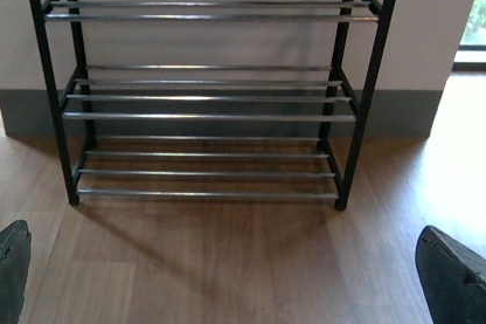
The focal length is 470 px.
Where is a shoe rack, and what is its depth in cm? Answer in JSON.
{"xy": [262, 151], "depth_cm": 100.6}
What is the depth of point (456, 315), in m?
0.084
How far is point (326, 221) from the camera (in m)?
0.825
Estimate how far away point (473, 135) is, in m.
1.056
